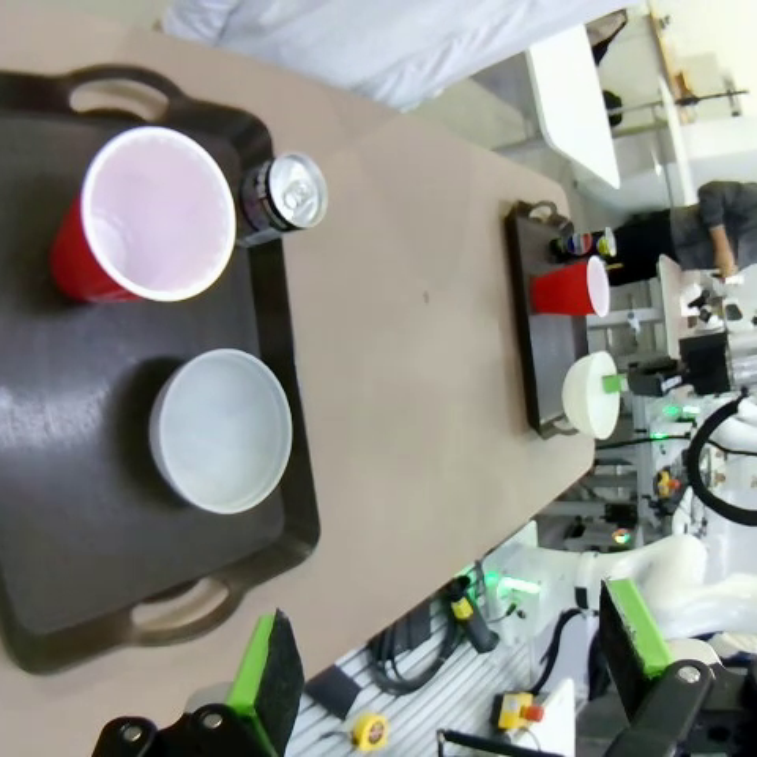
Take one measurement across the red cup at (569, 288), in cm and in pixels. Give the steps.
Physical span ≈ 8.1 cm
Edges: (569, 265), (571, 314)
Span in the image = sqrt((571 - 569)^2 + (314 - 265)^2) = 49 px
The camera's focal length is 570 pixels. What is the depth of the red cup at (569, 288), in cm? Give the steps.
Distance = focal length * physical span / span in the image = 570 * 8.1 / 49 = 94.2 cm
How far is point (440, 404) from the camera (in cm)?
69.9
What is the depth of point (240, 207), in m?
0.443
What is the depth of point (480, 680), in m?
1.035
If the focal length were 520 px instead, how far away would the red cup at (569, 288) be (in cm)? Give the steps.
Distance = focal length * physical span / span in the image = 520 * 8.1 / 49 = 86.0 cm
